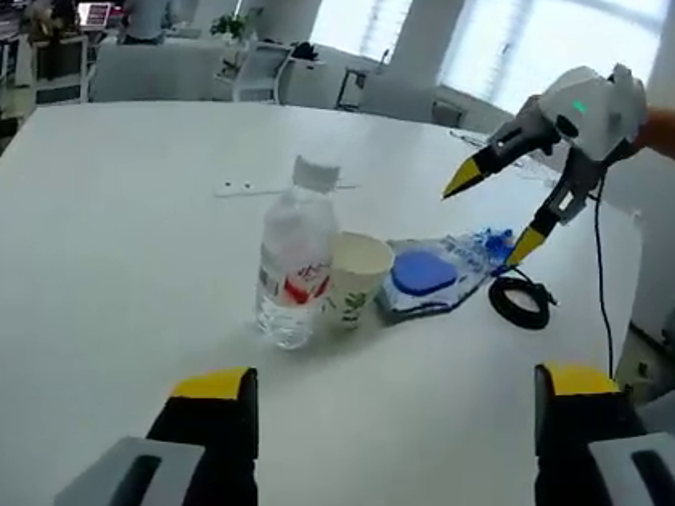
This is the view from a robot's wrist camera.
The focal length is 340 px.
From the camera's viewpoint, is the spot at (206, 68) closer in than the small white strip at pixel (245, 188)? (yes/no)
no

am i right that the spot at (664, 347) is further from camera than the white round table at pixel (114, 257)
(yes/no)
yes

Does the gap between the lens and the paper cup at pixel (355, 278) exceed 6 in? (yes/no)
yes

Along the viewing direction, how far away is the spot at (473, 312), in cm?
41.3 cm

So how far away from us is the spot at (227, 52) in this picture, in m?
2.587 m

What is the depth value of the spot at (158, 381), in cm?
24.2 cm

